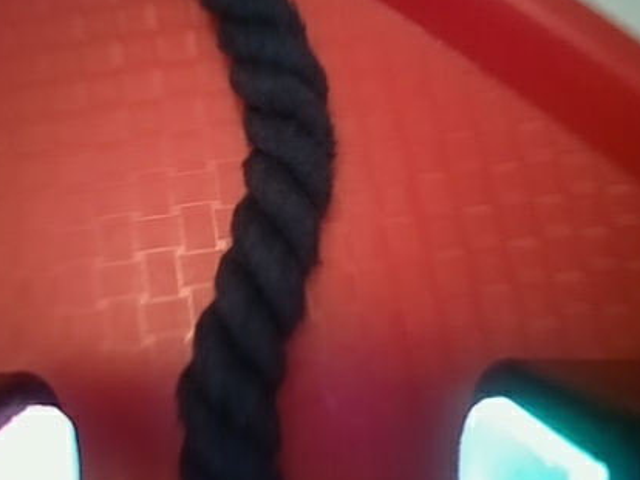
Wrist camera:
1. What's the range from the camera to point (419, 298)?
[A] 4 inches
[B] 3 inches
[A] 4 inches
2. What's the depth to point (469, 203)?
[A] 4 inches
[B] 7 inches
[A] 4 inches
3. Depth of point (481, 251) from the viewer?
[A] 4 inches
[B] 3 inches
[A] 4 inches
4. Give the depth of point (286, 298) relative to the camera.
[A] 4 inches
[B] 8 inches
[A] 4 inches
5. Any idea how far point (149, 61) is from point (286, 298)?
2 inches
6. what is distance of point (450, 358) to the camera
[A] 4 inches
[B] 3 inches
[A] 4 inches
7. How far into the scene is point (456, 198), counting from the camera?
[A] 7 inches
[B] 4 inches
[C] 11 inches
[B] 4 inches
